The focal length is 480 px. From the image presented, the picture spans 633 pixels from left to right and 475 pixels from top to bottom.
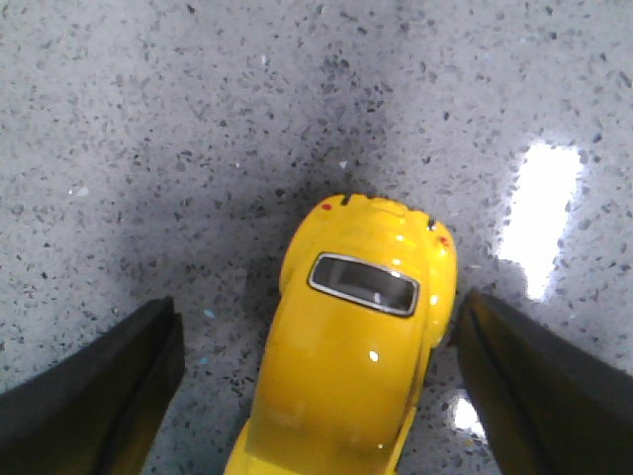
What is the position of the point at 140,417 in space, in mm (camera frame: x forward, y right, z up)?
(91, -33, -37)

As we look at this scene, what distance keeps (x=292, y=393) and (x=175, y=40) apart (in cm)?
11.4

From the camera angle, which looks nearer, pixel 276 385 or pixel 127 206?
pixel 276 385

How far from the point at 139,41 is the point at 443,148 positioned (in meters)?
0.103

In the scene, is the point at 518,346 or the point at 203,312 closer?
the point at 518,346

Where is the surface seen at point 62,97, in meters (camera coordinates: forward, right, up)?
(0.164, -0.085, 0.040)

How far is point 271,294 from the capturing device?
15.2 centimetres

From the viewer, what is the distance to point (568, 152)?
0.442 feet

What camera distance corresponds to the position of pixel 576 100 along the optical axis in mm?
134

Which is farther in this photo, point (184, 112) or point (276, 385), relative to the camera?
point (184, 112)

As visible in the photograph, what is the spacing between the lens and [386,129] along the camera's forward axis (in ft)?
0.472

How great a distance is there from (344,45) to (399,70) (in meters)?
0.018

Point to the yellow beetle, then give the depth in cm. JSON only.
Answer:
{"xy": [355, 335], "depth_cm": 10.9}

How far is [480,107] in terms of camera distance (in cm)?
13.9

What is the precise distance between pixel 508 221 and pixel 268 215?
0.071 m

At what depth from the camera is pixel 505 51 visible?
137 millimetres

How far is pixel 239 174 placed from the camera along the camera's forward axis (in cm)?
15.3

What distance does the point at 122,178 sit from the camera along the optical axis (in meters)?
0.161
